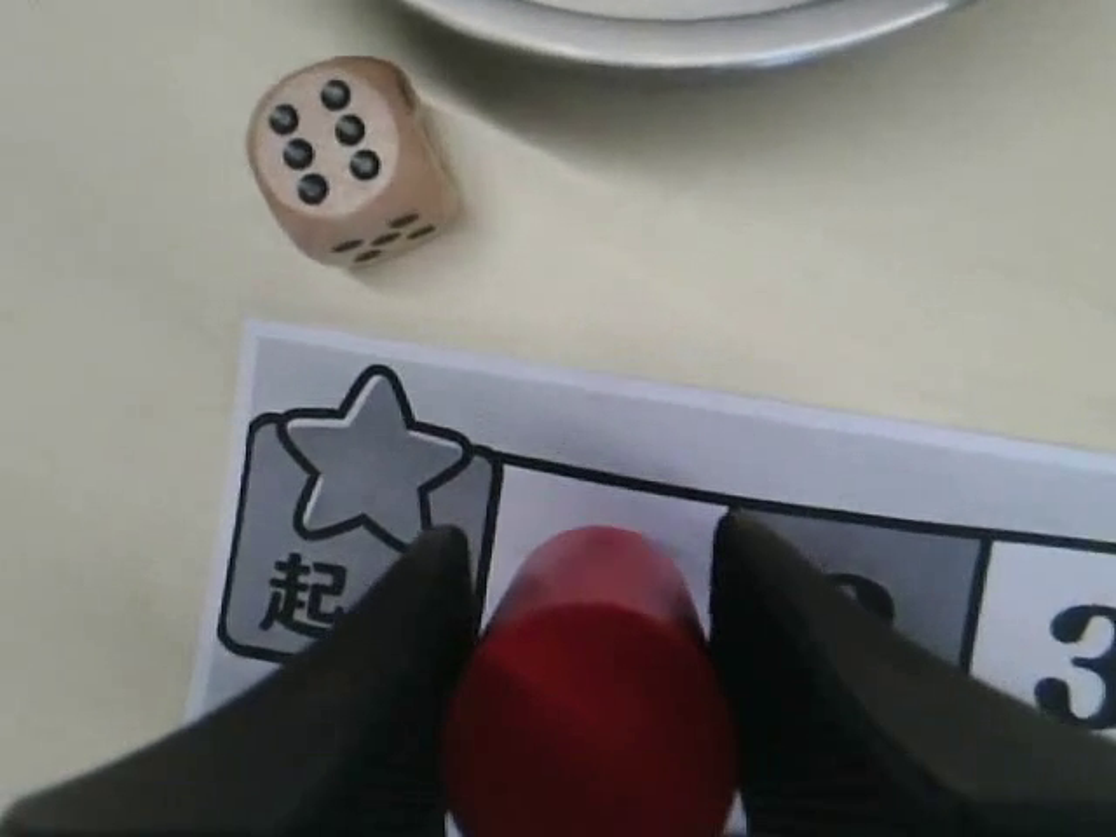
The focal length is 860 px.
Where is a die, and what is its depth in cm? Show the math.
Pixel: (354, 182)
Edge pixels: (305, 69), (387, 257)
Size in pixels = √((387 − 305)² + (257 − 69)²) = 205 px
Physical size ≈ 3.7 cm
Distance from the camera = focal length × physical size / size in pixels = 860 × 3.7 / 205 = 15.5 cm
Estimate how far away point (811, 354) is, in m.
0.166
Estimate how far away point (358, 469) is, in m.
0.175
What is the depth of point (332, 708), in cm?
7.2
